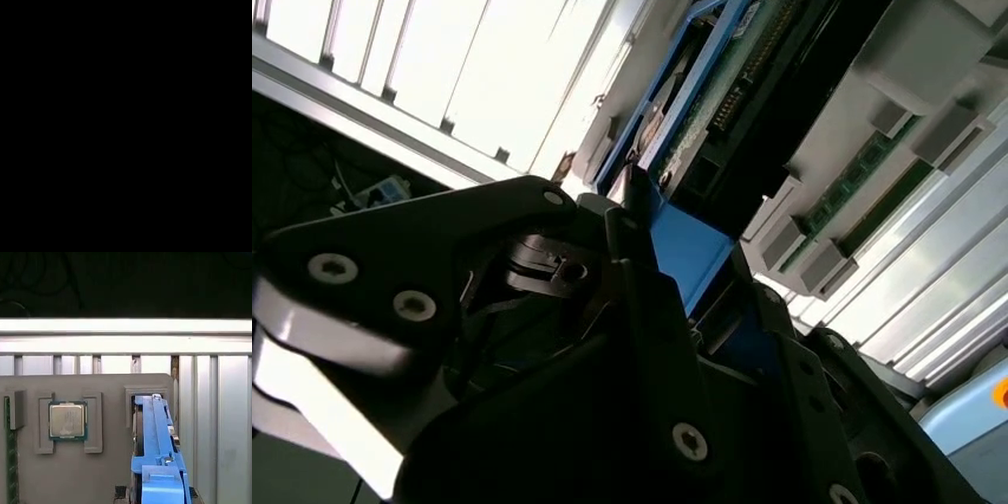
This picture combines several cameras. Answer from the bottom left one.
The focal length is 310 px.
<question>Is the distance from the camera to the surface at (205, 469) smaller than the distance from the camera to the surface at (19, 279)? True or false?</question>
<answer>True</answer>
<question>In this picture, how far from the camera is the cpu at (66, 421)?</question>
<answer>30.0 cm</answer>
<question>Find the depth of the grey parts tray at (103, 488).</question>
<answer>31.2 cm</answer>
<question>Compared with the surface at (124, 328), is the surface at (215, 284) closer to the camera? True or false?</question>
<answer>False</answer>
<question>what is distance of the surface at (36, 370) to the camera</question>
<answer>32.0 cm</answer>
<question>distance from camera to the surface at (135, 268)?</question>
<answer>114.1 cm</answer>
